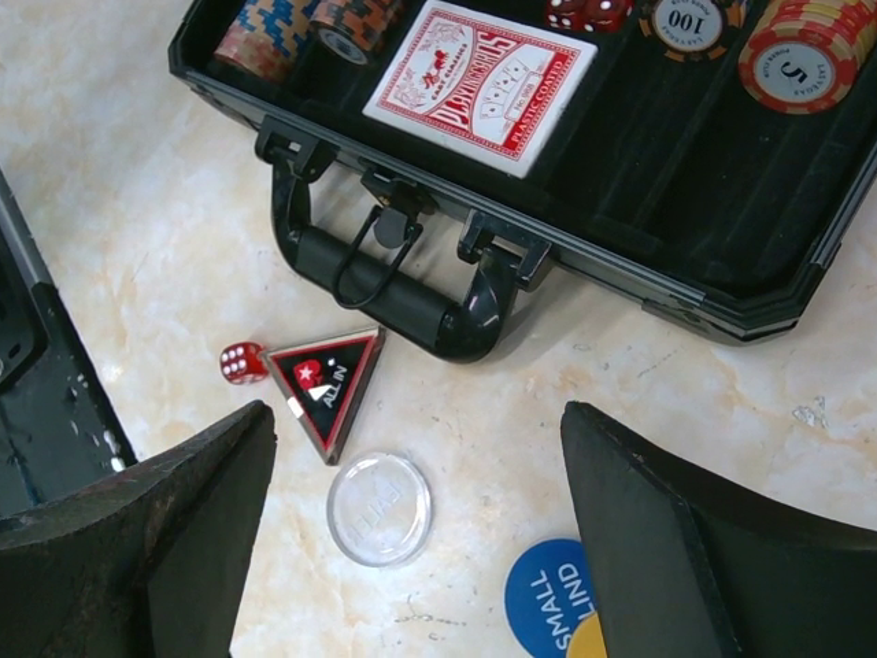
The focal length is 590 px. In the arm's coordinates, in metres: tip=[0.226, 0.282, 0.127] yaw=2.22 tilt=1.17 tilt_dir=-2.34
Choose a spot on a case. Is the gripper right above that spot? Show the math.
Case: pixel (689, 195)
Spot straight below the gripper: (518, 449)
Error right in the image ≈ 0.078 m
Error up in the image ≈ 0.096 m
Image right, in the arm's axes = (cos(yaw), sin(yaw)) = (cos(2.22), sin(2.22)) = (-0.605, 0.797)
Image up, in the arm's axes = (-sin(yaw), cos(yaw)) = (-0.797, -0.605)
Move = error right * image right + error up * image up = 0.078 * (-0.605, 0.797) + 0.096 * (-0.797, -0.605) = (-0.124, 0.004) m
Goal = tip + move = (0.226, 0.282) + (-0.124, 0.004) = (0.102, 0.286) m
Length of the move = sqrt((-0.124)^2 + 0.004^2) = 0.124 m
Lined up (within 0.02 m)? 0.124 >= 0.02, so no
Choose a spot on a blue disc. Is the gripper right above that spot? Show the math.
Blue disc: pixel (547, 581)
Spot straight below the gripper: (518, 449)
Error right in the image ≈ 0.011 m
Error up in the image ≈ -0.052 m
Image right, in the arm's axes = (cos(yaw), sin(yaw)) = (cos(2.22), sin(2.22)) = (-0.605, 0.797)
Image up, in the arm's axes = (-sin(yaw), cos(yaw)) = (-0.797, -0.605)
Move = error right * image right + error up * image up = 0.011 * (-0.605, 0.797) + (-0.052) * (-0.797, -0.605) = (0.035, 0.040) m
Goal = tip + move = (0.226, 0.282) + (0.035, 0.040) = (0.261, 0.322) m
Length of the move = sqrt(0.035^2 + 0.040^2) = 0.053 m
Lined up (within 0.02 m)? 0.053 >= 0.02, so no
